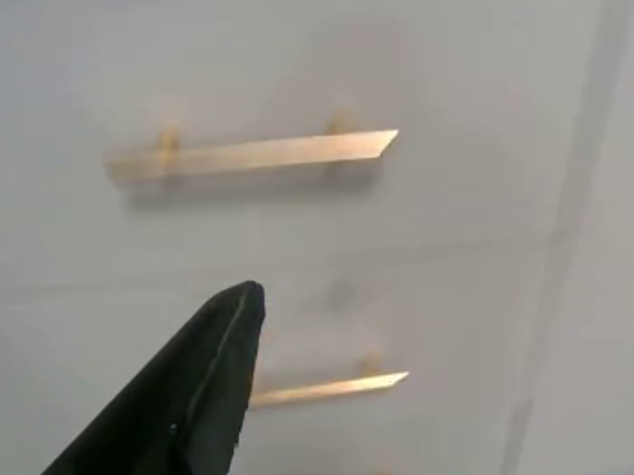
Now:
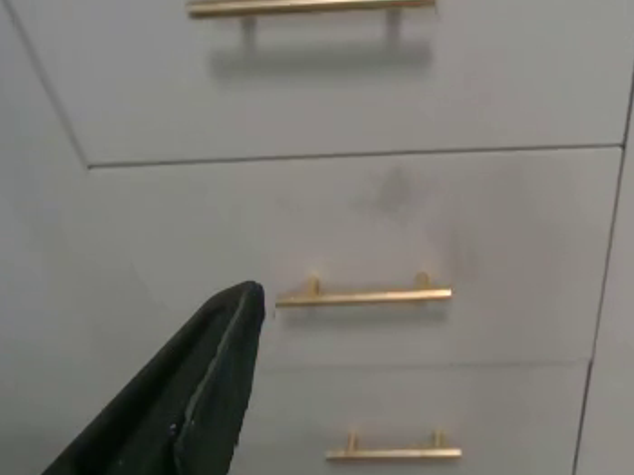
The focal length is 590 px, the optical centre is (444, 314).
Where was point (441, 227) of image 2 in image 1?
[384, 315]
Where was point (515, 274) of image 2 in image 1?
[455, 344]
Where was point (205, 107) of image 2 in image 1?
[128, 240]
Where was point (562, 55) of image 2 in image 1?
[507, 171]
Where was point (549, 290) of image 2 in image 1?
[487, 352]
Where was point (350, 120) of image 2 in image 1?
[292, 238]
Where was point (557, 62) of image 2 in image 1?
[502, 177]
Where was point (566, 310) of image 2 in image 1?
[501, 364]
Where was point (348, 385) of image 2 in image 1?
[289, 448]
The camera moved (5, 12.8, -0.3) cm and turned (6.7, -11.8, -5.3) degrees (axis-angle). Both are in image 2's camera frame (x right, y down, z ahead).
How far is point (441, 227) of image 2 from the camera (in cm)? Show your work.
Match in image 1: (384, 315)
Lens distortion: small
With the camera's turn undone = (384, 315) rotated by (-6.7, 11.8, 5.3) degrees = (503, 385)
Parallax in y = 385 - 227 = 158 px
Pixels from centre = 385 - 314 = 71 px
Depth = (focal length · move down - pixels from centre · move ahead) / parallax = (590 · 12.8 - 71 · (-0.3)) / 158 = (7552 - (-21.3)) / 158 = 7573.3 / 158 = 47.9 cm
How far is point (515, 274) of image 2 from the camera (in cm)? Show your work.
Match in image 1: (455, 344)
Lens distortion: small
With the camera's turn undone = (455, 344) rotated by (-6.7, 11.8, 5.3) degrees = (573, 422)
Parallax in y = 422 - 274 = 148 px
Pixels from centre = 422 - 314 = 108 px
Depth = (focal length · move down - pixels from centre · move ahead) / parallax = (590 · 12.8 - 108 · (-0.3)) / 148 = (7552 - (-32.4)) / 148 = 7584.4 / 148 = 51.2 cm
